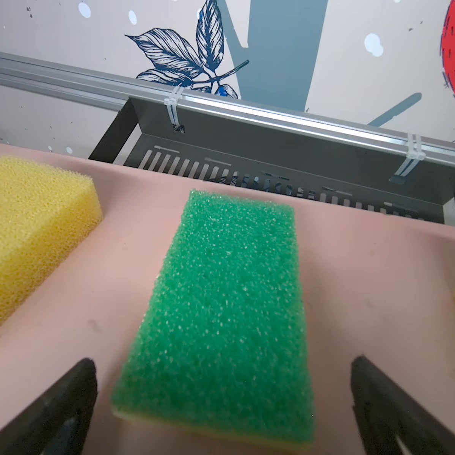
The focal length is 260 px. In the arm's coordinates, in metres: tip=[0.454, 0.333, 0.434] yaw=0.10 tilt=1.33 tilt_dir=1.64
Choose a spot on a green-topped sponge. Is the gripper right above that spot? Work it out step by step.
Green-topped sponge: pixel (223, 300)
Spot straight below the gripper: (221, 369)
Error right in the picture ≈ 0.000 m
Error up in the picture ≈ 0.024 m
Picture right, in the arm's axes = (cos(yaw), sin(yaw)) = (cos(0.10), sin(0.10)) = (0.995, 0.100)
Picture up, in the arm's axes = (-sin(yaw), cos(yaw)) = (-0.100, 0.995)
Move = error right * picture right + error up * picture up = 0.000 * (0.995, 0.100) + 0.024 * (-0.100, 0.995) = (-0.002, 0.024) m
Goal = tip + move = (0.454, 0.333) + (-0.002, 0.024) = (0.452, 0.357) m
Distance to move = sqrt((-0.002)^2 + 0.024^2) = 0.024 m
Lined up (within 0.02 m)? 0.024 >= 0.02, so no
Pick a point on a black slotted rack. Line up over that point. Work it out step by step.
Black slotted rack: pixel (294, 173)
Spot straight below the gripper: (221, 369)
Error right in the picture ≈ 0.101 m
Error up in the picture ≈ 0.248 m
Picture right, in the arm's axes = (cos(yaw), sin(yaw)) = (cos(0.10), sin(0.10)) = (0.995, 0.100)
Picture up, in the arm's axes = (-sin(yaw), cos(yaw)) = (-0.100, 0.995)
Move = error right * picture right + error up * picture up = 0.101 * (0.995, 0.100) + 0.248 * (-0.100, 0.995) = (0.076, 0.257) m
Goal = tip + move = (0.454, 0.333) + (0.076, 0.257) = (0.530, 0.590) m
Distance to move = sqrt(0.076^2 + 0.257^2) = 0.268 m
Lined up before the move (within 0.02 m)? 0.268 >= 0.02, so no
